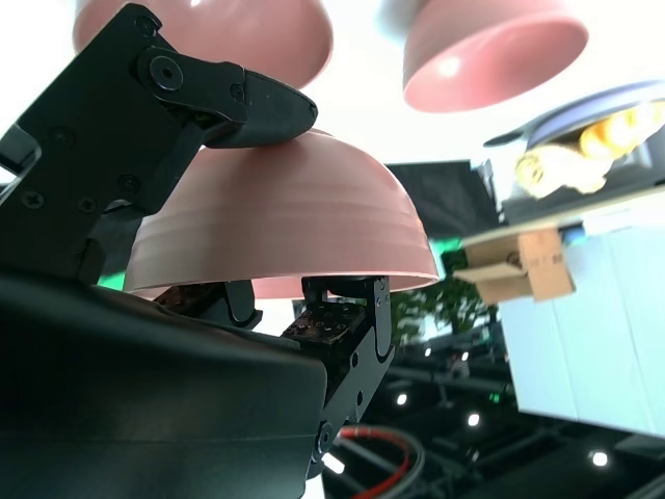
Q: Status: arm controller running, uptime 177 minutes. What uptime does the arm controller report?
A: The arm controller reports an uptime of 177 minutes.
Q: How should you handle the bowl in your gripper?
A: Grip its rim gently but firmly.
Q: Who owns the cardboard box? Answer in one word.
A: Unknown
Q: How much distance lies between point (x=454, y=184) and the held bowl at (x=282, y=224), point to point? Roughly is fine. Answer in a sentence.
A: It's about 33 in.
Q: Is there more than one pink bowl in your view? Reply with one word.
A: Yes
